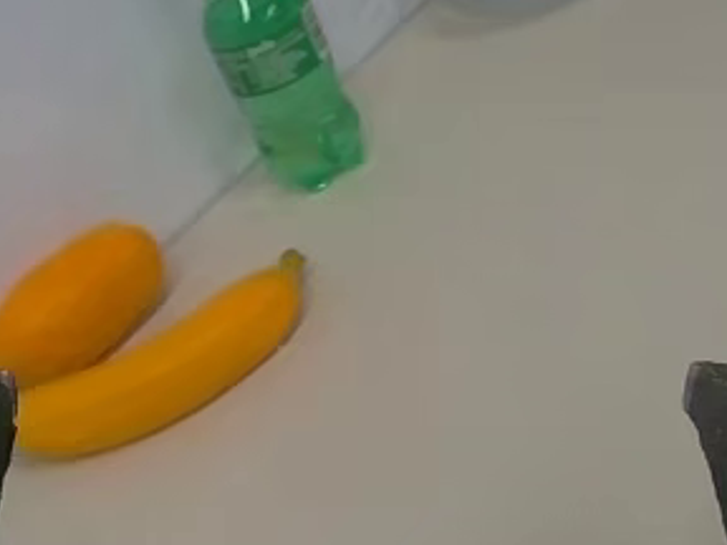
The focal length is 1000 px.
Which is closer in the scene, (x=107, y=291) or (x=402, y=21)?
(x=107, y=291)

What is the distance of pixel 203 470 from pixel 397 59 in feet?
1.210

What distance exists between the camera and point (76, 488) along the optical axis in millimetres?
452

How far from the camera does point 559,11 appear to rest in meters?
0.662

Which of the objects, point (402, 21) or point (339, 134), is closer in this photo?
point (339, 134)

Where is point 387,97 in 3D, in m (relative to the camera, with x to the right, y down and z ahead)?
(0.015, -0.114, 0.659)

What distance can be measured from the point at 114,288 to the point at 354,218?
136 millimetres

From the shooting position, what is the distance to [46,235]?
0.542 meters

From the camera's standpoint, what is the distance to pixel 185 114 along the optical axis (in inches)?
23.87

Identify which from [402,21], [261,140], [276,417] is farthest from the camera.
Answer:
[402,21]

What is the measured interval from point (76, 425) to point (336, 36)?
1.163ft

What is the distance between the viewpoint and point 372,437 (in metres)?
0.406

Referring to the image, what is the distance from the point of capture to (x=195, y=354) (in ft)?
1.498

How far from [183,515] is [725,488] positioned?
1.120ft

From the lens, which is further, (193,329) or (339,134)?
(339,134)

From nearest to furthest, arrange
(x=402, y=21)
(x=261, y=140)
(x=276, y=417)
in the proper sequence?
(x=276, y=417)
(x=261, y=140)
(x=402, y=21)

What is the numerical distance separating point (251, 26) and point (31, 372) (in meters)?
0.214

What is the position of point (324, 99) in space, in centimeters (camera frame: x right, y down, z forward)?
(-2.3, -9.7, 56.5)

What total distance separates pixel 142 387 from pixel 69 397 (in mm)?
36

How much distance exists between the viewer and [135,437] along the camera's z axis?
0.461 m

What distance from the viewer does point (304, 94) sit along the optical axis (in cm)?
55.6

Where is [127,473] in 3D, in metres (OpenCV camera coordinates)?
(-0.108, 0.092, 0.447)

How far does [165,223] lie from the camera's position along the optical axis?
1.978 feet
